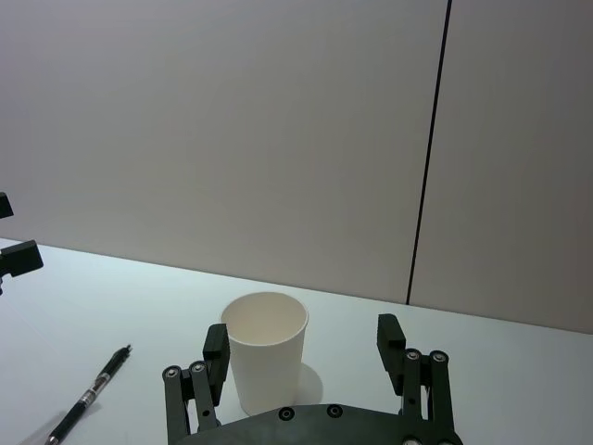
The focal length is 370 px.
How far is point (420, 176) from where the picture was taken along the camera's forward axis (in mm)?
482

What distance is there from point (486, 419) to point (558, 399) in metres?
0.10

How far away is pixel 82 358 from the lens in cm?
46.7

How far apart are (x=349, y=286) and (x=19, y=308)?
51.0 cm

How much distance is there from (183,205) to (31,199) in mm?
349

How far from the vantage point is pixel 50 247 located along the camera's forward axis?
2.373ft

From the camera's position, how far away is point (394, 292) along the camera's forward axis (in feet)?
1.85

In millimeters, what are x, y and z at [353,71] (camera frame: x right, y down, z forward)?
(74, -189, 454)

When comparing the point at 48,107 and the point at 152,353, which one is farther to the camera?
the point at 48,107

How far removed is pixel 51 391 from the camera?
0.42 m

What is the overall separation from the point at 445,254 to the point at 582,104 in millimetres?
235

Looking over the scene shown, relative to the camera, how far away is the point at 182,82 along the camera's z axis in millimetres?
525

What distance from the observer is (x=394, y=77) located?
0.44 metres

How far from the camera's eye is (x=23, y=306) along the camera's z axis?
557mm

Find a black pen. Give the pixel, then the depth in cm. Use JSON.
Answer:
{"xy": [89, 398], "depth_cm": 40.8}

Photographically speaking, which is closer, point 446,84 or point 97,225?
point 446,84

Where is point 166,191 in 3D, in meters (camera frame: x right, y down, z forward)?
(-0.215, -0.053, 0.612)

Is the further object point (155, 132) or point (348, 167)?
point (155, 132)
